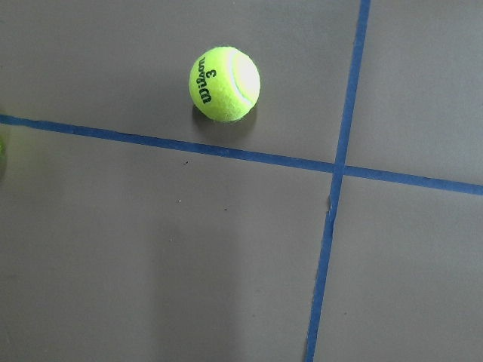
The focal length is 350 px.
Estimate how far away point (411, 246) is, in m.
0.358
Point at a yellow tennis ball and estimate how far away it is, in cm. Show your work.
Location: (223, 75)
Endpoints: (224, 47), (224, 121)
Size in pixels = 121 - 47 = 74 px
Physical size ≈ 6.6 cm
Depth = focal length × physical size / size in pixels = 350 × 6.6 / 74 = 31.2 cm
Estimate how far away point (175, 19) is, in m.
0.372
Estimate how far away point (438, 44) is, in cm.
35.5
